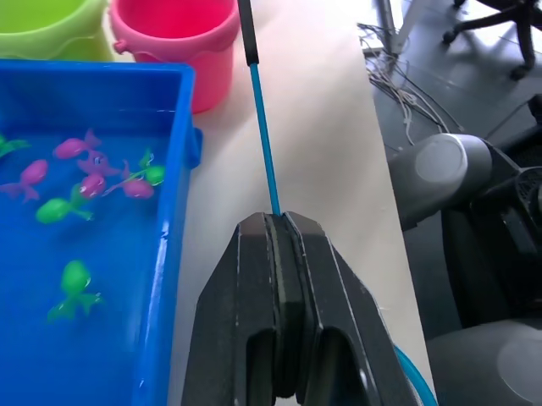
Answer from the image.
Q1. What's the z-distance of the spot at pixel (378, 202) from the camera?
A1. 30 cm, roughly.

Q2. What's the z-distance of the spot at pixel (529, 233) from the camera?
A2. 32 cm, roughly.

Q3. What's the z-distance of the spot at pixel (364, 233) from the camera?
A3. 29 cm, roughly.

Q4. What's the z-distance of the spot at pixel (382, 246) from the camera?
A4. 28 cm, roughly.

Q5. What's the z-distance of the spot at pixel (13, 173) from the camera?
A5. 27 cm, roughly.

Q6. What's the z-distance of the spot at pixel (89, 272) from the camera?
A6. 23 cm, roughly.

